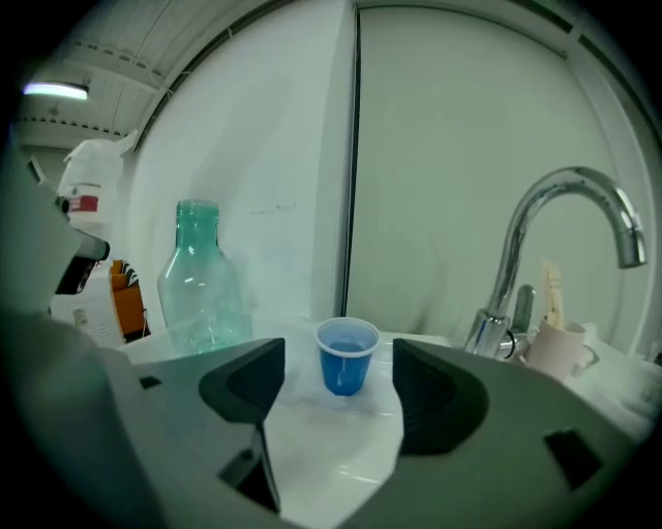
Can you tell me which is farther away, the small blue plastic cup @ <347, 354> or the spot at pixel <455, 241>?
the spot at pixel <455, 241>
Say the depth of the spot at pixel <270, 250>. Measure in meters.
about 0.277 m
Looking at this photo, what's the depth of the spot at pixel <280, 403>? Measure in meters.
about 0.144 m
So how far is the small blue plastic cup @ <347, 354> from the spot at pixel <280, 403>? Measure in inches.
about 4.5 in
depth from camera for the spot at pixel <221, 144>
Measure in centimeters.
about 31.2 cm
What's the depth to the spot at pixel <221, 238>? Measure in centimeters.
about 32.3 cm
